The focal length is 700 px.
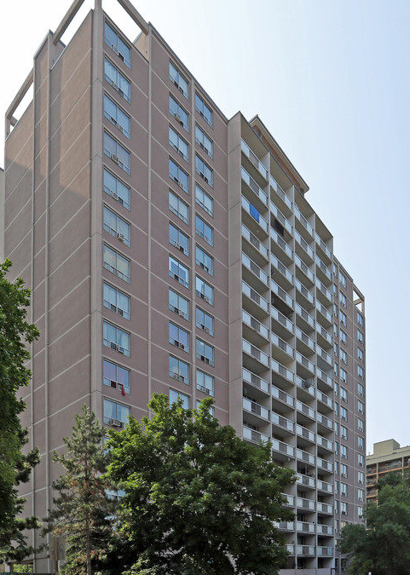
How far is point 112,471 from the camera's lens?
32.9 m

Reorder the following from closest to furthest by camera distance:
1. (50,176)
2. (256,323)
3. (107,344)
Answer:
1. (107,344)
2. (50,176)
3. (256,323)

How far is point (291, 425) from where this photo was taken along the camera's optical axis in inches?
2598

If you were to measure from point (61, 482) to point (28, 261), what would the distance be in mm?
26850

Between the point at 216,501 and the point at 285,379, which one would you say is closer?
the point at 216,501

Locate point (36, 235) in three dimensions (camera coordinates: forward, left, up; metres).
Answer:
(53.10, 12.98, 4.00)

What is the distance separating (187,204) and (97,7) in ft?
51.3

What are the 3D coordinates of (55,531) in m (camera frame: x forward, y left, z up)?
(30.05, 6.46, -10.58)

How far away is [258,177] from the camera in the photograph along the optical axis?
66.2 m

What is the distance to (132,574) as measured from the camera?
30970 millimetres

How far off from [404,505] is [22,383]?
140ft

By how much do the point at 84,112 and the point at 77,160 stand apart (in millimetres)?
3237

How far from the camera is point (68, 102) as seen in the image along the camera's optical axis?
163 ft

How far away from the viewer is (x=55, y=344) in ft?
153

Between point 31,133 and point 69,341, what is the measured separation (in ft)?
65.9

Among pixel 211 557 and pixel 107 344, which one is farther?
pixel 107 344

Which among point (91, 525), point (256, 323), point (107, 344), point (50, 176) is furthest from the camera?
point (256, 323)

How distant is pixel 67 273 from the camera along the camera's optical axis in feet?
153

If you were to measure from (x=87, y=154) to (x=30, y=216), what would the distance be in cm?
1148

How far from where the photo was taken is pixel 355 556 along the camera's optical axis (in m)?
53.5

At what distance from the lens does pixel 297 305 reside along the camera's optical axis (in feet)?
236

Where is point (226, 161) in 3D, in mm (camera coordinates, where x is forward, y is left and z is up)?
(62071, -1900, 11276)

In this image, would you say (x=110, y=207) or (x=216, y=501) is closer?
(x=216, y=501)
